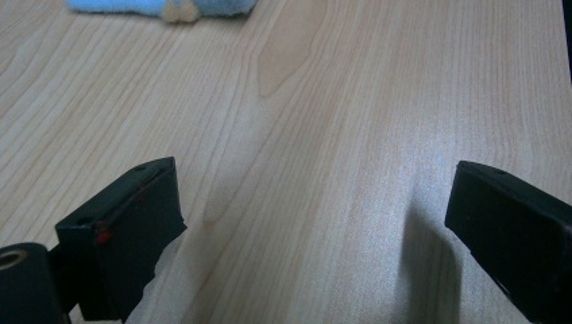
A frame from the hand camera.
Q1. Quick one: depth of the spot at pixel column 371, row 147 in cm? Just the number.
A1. 11.4

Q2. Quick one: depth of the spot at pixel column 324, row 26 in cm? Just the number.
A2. 14.6

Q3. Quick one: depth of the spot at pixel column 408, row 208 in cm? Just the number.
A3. 10.2

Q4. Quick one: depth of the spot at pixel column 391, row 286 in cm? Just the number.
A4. 9.1

